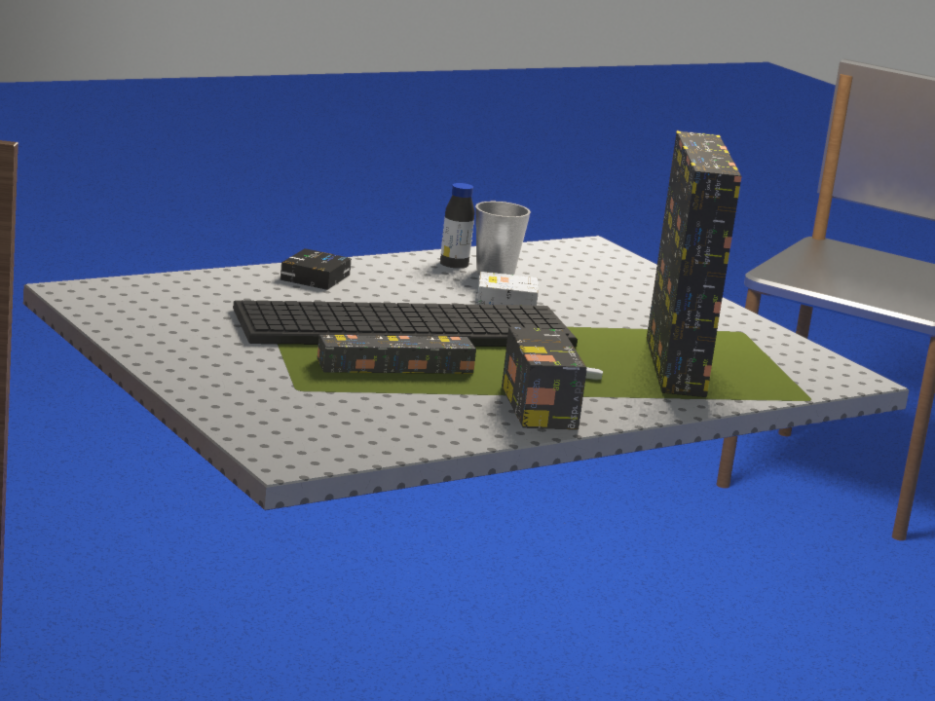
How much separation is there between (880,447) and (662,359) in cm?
210.4

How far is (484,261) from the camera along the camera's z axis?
2893 mm

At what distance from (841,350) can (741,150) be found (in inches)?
82.92

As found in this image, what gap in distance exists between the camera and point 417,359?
8.176ft

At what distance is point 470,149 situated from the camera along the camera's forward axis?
671.9 centimetres

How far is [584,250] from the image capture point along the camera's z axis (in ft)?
10.121

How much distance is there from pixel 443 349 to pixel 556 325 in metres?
0.236

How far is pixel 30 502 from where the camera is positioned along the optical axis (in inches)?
148.64

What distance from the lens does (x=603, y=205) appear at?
6.223 m

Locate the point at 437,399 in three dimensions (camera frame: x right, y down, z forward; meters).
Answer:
(-0.036, 0.059, 2.422)

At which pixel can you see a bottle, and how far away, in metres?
(458,228), 2.908 metres

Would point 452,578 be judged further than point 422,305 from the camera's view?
Yes

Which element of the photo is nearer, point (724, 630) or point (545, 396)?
point (545, 396)

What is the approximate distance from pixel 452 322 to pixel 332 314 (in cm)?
15.7

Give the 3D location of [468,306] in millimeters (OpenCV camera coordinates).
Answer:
(2, -59, 2715)

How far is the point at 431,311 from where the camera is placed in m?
2.679

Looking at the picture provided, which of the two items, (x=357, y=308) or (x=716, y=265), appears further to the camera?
(x=357, y=308)

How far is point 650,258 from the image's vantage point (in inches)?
225.93
